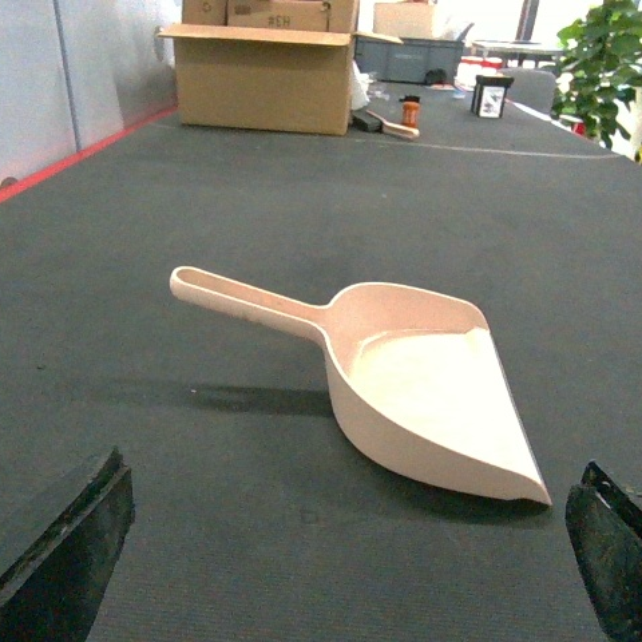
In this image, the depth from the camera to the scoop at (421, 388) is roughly 46.5 cm.
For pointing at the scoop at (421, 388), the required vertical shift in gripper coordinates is down.
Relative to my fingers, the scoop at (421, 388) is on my right.
